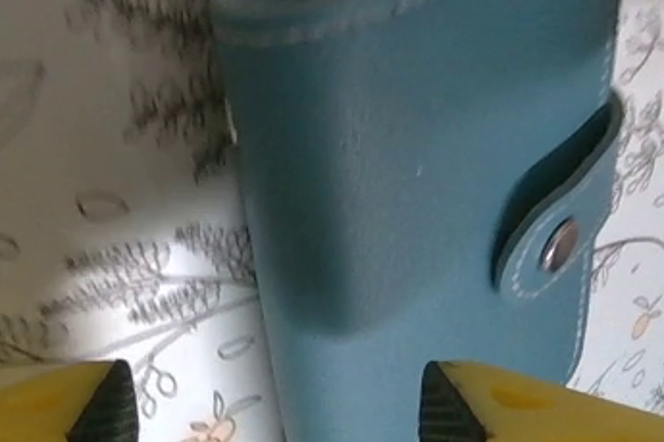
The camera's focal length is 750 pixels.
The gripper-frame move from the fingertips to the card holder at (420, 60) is 1.7 cm to the right, 3.9 cm up and 1.4 cm forward.
